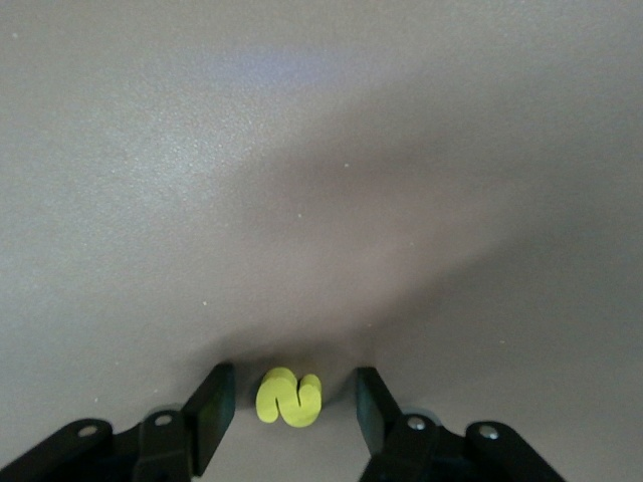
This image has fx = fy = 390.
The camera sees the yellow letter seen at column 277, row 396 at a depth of 146 millimetres.
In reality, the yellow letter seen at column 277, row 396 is 24 millimetres wide.
